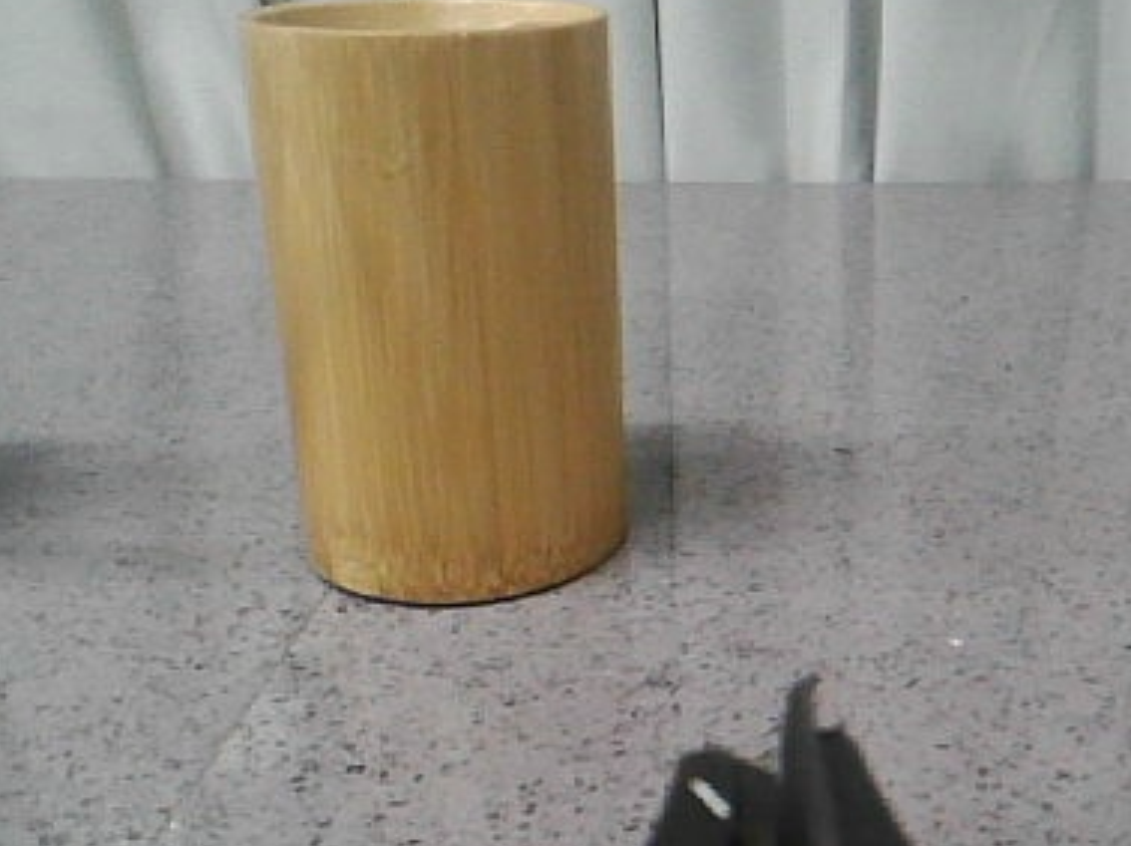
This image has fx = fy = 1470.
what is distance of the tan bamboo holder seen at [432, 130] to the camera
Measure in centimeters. Around 30.4 centimeters
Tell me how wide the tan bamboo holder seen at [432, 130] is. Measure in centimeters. Around 7.5 centimeters
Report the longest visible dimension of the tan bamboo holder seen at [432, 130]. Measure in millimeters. Around 149 millimeters
